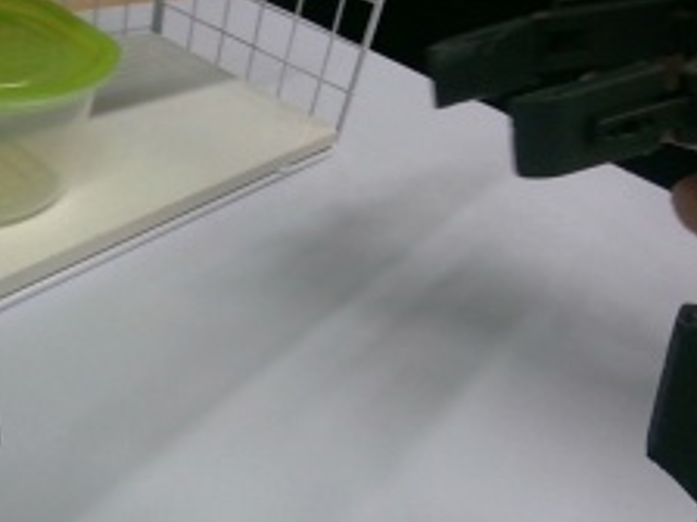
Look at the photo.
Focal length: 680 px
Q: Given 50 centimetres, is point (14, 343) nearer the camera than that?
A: Yep.
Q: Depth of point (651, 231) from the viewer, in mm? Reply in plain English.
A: In this image, the depth of point (651, 231) is roughly 464 millimetres.
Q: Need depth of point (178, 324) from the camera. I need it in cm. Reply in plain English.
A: From where the picture was taken, point (178, 324) is about 25.7 centimetres away.
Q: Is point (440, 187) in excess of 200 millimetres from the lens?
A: Yep.
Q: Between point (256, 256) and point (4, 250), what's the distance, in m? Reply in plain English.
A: In the real scene, point (256, 256) and point (4, 250) are separated by 0.111 metres, point to point.
